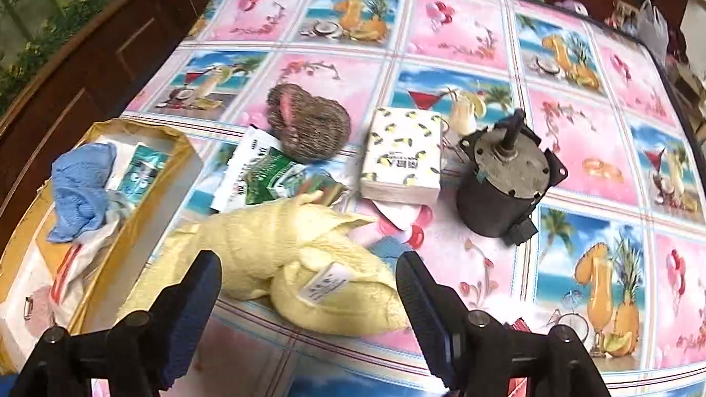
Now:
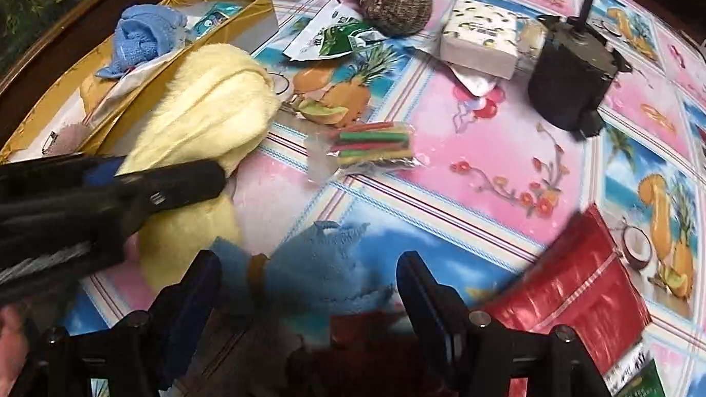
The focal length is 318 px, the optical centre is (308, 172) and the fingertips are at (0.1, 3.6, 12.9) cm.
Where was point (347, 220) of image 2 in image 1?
[296, 376]
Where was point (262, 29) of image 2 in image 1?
[186, 177]
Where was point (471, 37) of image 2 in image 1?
[390, 176]
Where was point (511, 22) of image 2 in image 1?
[435, 133]
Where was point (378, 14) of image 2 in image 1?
[295, 149]
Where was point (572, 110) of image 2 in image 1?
[501, 223]
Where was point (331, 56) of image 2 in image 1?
[256, 205]
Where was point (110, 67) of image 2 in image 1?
[58, 231]
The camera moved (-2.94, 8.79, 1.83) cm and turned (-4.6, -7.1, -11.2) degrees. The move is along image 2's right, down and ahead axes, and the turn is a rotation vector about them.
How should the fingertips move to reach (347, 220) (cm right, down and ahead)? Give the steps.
In image 1: (296, 376)
Lens distortion: too large to triangulate
Estimated depth: about 16.2 cm
Right of the camera = (x - centre x) * depth / focal length = (347 - 308) * 16.2 / 318 = 2.0 cm
Down from the camera = (y - centre y) * depth / focal length = (220 - 172) * 16.2 / 318 = 2.4 cm
From the fingertips = (right, down, depth) - fingertips = (2.0, 2.4, 16.2) - (0.1, 3.6, 12.9) = (1.9, -1.2, 3.3) cm
Between the fingers? no
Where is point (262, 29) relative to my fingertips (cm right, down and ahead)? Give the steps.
In image 1: (186, 177)
Lens distortion: too large to triangulate
Estimated depth: about 25.8 cm
Right of the camera: about -4.1 cm
Down from the camera: about -12.6 cm
From the fingertips = (right, down, depth) - fingertips = (-4.1, -12.6, 25.8) - (0.1, 3.6, 12.9) = (-4.2, -16.2, 12.9) cm
Between the fingers? no
